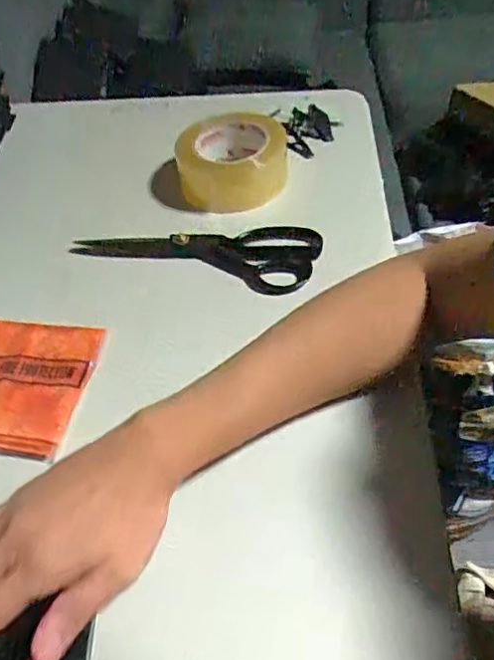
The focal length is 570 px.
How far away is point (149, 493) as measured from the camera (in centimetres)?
34.0

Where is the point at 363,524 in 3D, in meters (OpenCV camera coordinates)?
(0.085, 0.142, 0.416)

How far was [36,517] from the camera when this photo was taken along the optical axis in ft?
1.072

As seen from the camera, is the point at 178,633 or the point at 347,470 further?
the point at 347,470

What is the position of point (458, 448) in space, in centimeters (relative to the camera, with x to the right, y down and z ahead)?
(31.7, 17.8, 86.0)

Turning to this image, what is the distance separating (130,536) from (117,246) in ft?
1.019

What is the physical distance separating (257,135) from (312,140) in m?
0.081

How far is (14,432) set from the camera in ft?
1.387

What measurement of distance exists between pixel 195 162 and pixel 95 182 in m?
0.394

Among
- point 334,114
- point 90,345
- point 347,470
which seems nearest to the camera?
point 347,470

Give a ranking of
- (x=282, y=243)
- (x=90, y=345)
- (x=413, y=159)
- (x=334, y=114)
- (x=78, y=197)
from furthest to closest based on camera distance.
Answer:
1. (x=413, y=159)
2. (x=78, y=197)
3. (x=334, y=114)
4. (x=282, y=243)
5. (x=90, y=345)

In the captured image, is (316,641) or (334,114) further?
(334,114)

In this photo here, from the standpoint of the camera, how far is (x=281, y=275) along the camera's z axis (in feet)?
1.731

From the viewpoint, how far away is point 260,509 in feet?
1.326

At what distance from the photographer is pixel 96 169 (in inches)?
34.98

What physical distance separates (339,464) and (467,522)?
2.259ft

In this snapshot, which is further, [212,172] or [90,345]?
[212,172]

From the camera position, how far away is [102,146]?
2.769 feet

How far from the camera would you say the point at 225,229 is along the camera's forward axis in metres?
0.608

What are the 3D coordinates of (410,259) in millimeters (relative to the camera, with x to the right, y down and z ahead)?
(125, -54, 444)

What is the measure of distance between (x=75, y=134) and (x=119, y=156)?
0.070m

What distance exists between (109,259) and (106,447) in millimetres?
261

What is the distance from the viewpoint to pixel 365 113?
27.79 inches
